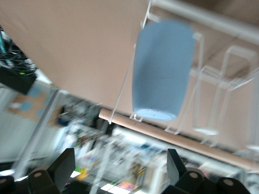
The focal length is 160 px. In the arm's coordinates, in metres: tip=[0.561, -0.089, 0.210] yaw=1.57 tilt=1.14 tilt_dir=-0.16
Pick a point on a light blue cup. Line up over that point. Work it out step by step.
Light blue cup: at (161, 71)
Where the gripper would land: (136, 111)
Offset right in the picture: about 0.014 m
Offset up in the picture: about 0.033 m
Picture right, in the arm's axes = (cos(yaw), sin(yaw)) = (cos(1.57), sin(1.57)) = (0.001, 1.000)
Picture up, in the arm's axes = (-sin(yaw), cos(yaw)) = (-1.000, 0.001)
Move = offset right * picture right + offset up * picture up = 0.014 * (0.001, 1.000) + 0.033 * (-1.000, 0.001) = (-0.033, 0.014) m
Goal = tip + move = (0.561, -0.089) + (-0.033, 0.014) = (0.528, -0.075) m
Distance to move = sqrt((-0.033)^2 + 0.014^2) = 0.036 m
Already lined up (within 0.02 m)? 0.036 >= 0.02, so no
